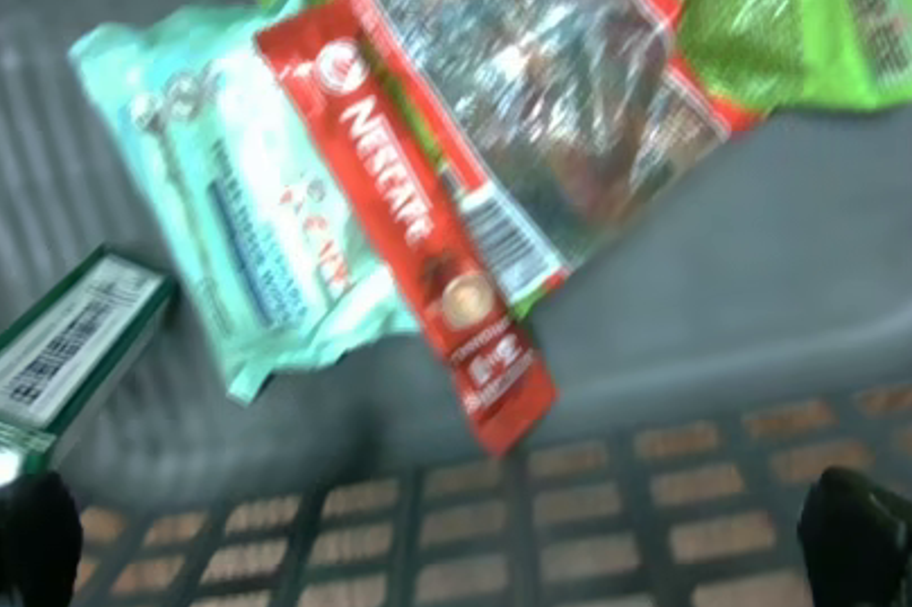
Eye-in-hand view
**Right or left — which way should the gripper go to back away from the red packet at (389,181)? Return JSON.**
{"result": "right"}

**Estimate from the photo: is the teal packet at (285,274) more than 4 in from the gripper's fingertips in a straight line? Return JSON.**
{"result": true}

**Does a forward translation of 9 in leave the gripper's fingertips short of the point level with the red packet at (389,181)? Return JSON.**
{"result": false}

